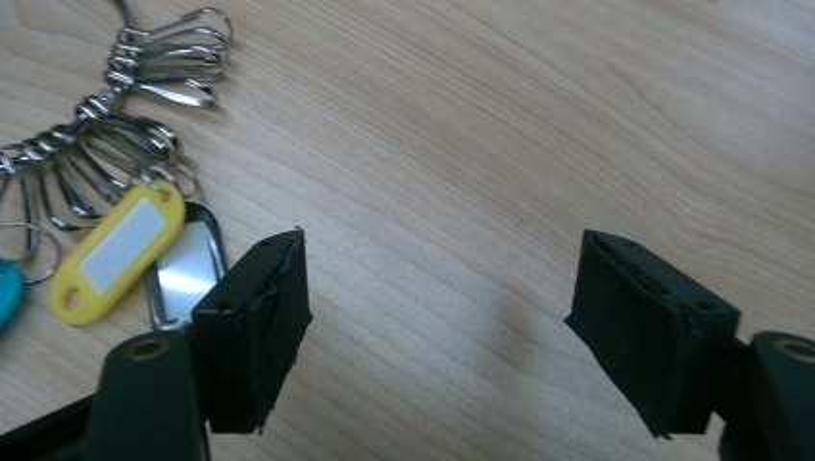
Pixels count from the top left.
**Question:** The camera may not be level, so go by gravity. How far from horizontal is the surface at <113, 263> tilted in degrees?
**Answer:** 4

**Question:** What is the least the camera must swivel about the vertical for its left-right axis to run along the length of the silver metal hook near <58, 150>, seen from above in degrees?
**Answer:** 59

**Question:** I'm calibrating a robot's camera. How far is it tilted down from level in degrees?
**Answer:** 71

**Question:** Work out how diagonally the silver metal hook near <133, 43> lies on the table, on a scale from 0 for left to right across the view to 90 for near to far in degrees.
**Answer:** 4

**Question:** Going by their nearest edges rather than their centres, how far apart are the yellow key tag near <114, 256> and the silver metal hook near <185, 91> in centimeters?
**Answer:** 3.1

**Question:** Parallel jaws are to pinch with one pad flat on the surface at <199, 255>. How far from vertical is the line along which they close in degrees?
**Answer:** 4

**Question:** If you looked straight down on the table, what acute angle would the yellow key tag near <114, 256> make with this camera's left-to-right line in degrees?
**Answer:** 56

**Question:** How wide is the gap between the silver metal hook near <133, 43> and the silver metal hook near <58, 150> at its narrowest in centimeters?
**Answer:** 3.6

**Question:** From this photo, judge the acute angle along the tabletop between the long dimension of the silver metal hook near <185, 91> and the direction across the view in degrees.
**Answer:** 9

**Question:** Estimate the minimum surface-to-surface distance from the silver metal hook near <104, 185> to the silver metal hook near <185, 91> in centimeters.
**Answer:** 2.2

